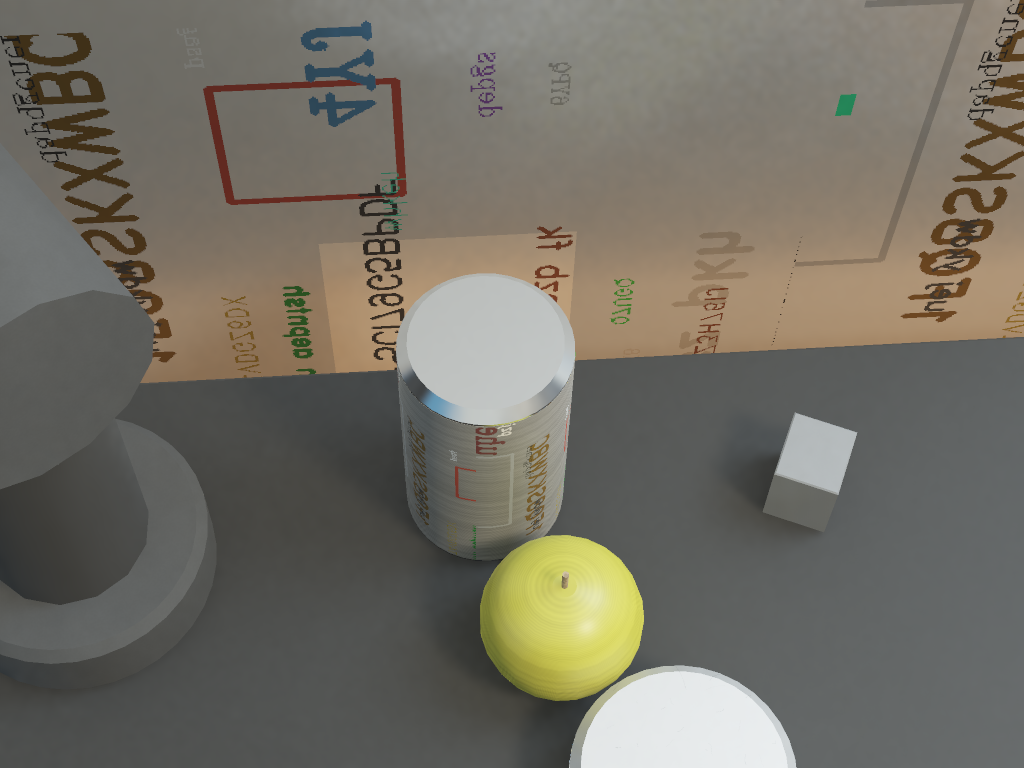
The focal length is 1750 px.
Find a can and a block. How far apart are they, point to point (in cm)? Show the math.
Can: at (485, 413), depth ~ 62.6 cm
Block: at (809, 472), depth ~ 71.3 cm
Difference across the image ~ 13.3 cm
Depth difference = 71.3 - 62.6 = 8.7 cm
Total distance = sqrt(difference across the image**2 + depth difference**2) = sqrt(13.3**2 + 8.7**2) = 15.9 cm
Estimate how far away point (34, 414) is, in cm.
54.1
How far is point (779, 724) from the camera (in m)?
0.661
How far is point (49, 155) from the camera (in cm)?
70.0
